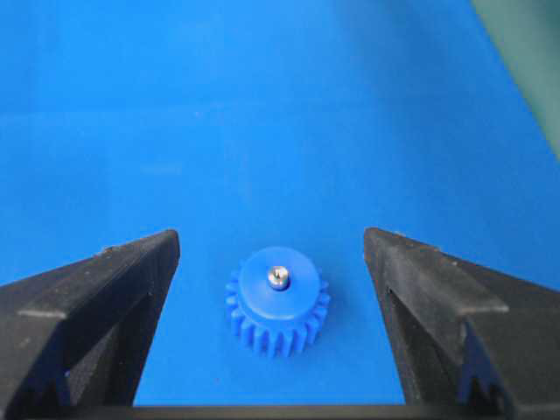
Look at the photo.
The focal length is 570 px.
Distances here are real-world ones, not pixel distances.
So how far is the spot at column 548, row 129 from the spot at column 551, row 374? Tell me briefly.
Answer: I get 45 cm.
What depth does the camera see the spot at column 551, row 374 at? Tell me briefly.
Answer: Roughly 8 cm.
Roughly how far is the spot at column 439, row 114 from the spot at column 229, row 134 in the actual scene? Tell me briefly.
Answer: My estimate is 18 cm.
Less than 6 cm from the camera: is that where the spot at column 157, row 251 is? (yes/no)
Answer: no
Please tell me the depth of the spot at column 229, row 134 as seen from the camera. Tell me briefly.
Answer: Somewhere near 45 cm.
